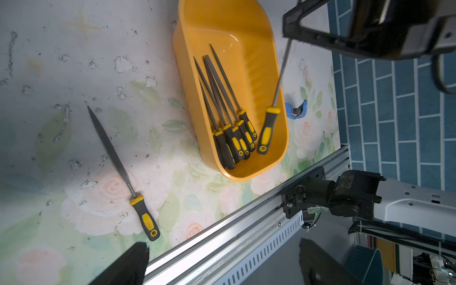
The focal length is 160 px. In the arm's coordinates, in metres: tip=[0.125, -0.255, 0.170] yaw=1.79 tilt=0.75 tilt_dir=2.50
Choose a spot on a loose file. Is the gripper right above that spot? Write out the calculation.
Loose file: pixel (121, 171)
Where the gripper would land: (158, 187)
Gap right in the picture: about -0.044 m
Gap up in the picture: about 0.025 m
Picture right, in the arm's axes = (cos(yaw), sin(yaw)) = (cos(1.79), sin(1.79)) = (-0.217, 0.976)
Picture up, in the arm's axes = (-sin(yaw), cos(yaw)) = (-0.976, -0.217)
Move = gap right * picture right + gap up * picture up = -0.044 * (-0.217, 0.976) + 0.025 * (-0.976, -0.217) = (-0.015, -0.048) m
New position = tip + move = (0.125, -0.255) + (-0.015, -0.048) = (0.110, -0.303) m
Length of the move = sqrt((-0.015)^2 + (-0.048)^2) = 0.050 m
Lined up (within 0.02 m)? 0.050 >= 0.02, so no
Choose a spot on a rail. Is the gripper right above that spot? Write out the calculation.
Rail: pixel (246, 222)
Where the gripper would land: (158, 187)
Gap right in the picture: about 0.168 m
Gap up in the picture: about -0.089 m
Picture right, in the arm's axes = (cos(yaw), sin(yaw)) = (cos(1.79), sin(1.79)) = (-0.217, 0.976)
Picture up, in the arm's axes = (-sin(yaw), cos(yaw)) = (-0.976, -0.217)
Move = gap right * picture right + gap up * picture up = 0.168 * (-0.217, 0.976) + (-0.089) * (-0.976, -0.217) = (0.050, 0.183) m
New position = tip + move = (0.125, -0.255) + (0.050, 0.183) = (0.175, -0.072) m
Length of the move = sqrt(0.050^2 + 0.183^2) = 0.190 m
Lined up (within 0.02 m)? 0.190 >= 0.02, so no
